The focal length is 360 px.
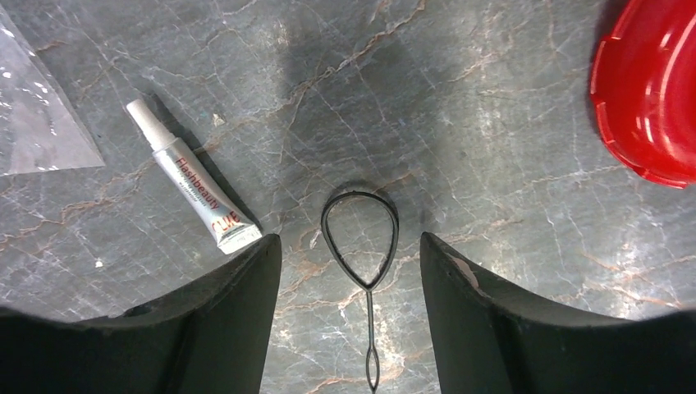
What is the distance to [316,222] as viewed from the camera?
0.506 ft

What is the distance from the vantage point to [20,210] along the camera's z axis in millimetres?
161

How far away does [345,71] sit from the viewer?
12.1 centimetres

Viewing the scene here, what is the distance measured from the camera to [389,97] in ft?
0.410

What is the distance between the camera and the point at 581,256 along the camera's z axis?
0.506 feet

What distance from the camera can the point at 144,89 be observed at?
5.09 inches

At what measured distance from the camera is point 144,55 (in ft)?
0.403

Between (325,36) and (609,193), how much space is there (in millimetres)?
123

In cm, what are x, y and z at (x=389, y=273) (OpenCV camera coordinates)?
(1.7, 3.5, 16.6)

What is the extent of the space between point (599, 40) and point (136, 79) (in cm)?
15.7

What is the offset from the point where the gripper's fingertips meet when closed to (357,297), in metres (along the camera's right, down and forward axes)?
(0.004, 0.031, 0.026)

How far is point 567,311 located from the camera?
2.92 inches

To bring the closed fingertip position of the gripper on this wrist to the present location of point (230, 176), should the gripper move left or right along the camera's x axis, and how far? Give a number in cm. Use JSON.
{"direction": "left", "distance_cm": 4.9}

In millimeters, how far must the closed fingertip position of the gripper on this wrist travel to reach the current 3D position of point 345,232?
8

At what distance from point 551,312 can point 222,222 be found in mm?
121

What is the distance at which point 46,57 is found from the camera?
0.411 ft

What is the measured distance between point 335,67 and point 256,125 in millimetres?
37

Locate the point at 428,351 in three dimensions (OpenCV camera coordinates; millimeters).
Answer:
(41, 84, 193)

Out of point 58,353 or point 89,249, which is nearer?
point 58,353

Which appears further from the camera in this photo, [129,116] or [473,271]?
[129,116]

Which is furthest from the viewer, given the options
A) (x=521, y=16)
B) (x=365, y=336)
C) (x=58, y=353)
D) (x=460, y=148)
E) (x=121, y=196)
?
(x=365, y=336)

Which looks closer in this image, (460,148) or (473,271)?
(473,271)

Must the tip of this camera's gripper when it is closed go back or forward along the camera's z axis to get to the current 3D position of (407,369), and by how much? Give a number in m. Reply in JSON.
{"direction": "forward", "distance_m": 0.052}

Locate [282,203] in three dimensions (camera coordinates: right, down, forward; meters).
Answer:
(-0.030, 0.002, 0.150)

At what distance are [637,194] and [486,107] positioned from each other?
0.072 metres

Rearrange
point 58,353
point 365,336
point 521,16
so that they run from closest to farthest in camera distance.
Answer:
point 58,353, point 521,16, point 365,336

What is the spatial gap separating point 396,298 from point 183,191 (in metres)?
0.108
